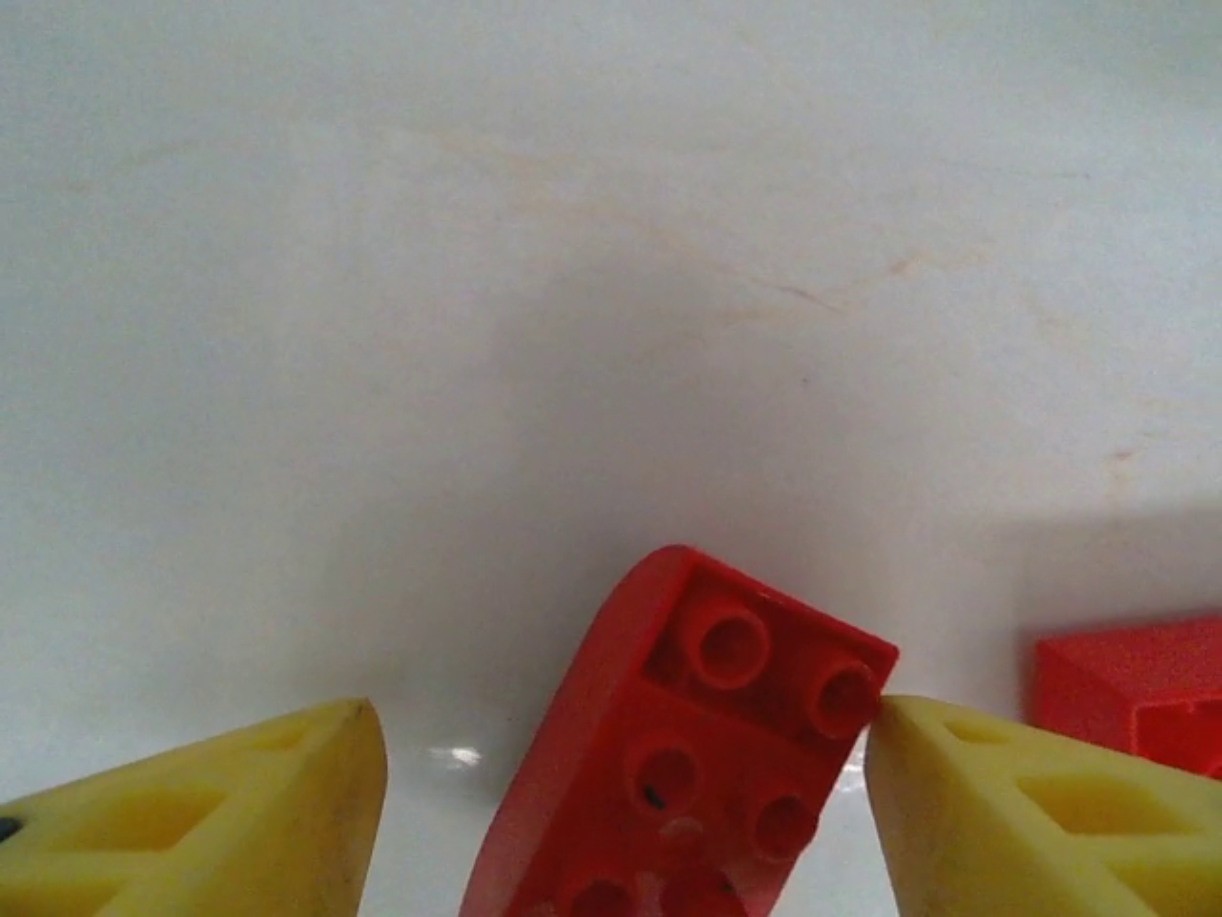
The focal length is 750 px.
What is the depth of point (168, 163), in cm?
9.7
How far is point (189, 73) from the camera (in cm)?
9.5
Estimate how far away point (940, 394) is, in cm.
10.4
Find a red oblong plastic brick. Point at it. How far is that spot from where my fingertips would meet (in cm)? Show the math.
Where the fingertips would meet: at (624, 736), depth: about 9.4 cm
Red oblong plastic brick: at (711, 707), depth: about 8.3 cm
Forward = object depth - fingertip depth = 8.3 - 9.4 = -1.1 cm
Right of the fingertips: about 0.9 cm
Down from the fingertips: about -0.7 cm
Total distance = sqrt(forward^2 + right^2 + down^2) = sqrt((-1.1)^2 + 0.9^2 + (-0.7)^2) = 1.6 cm
